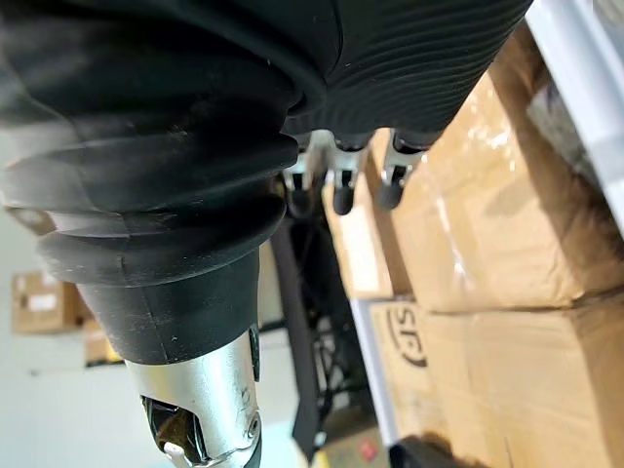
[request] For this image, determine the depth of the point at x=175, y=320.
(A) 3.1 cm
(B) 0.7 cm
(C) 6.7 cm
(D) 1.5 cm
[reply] C
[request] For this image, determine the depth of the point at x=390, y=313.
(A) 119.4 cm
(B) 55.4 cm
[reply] B
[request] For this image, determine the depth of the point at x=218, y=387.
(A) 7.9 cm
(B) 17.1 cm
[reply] A
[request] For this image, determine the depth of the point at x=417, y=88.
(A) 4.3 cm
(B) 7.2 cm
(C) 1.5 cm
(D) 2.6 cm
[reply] B
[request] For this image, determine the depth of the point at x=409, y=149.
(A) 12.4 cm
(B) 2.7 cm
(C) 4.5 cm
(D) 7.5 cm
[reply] A
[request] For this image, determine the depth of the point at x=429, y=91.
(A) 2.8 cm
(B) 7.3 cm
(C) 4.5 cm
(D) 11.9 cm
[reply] B
